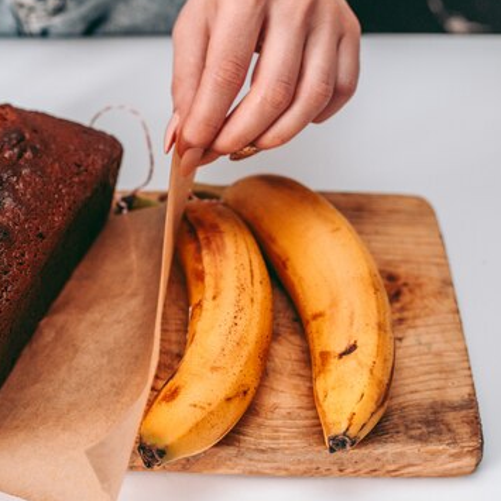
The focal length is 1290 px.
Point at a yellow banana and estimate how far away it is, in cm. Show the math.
Pixel: (328, 299)
Endpoints: (274, 175), (373, 426)
Span in the image = √((373 − 274)² + (426 − 175)²) = 270 px
Real span ≈ 13.5 cm
Distance from the camera = focal length × real span / span in the image = 1290 × 13.5 / 270 = 64.5 cm
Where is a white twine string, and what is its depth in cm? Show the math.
Pixel: (150, 153)
Endpoints: (124, 105), (130, 208)
Span in the image = √((130 − 124)² + (208 − 105)²) = 103 px
Real span ≈ 5.8 cm
Distance from the camera = focal length × real span / span in the image = 1290 × 5.8 / 103 = 72.6 cm
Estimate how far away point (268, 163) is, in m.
0.776
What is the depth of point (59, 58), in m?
0.841
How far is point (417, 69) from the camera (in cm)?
82.9
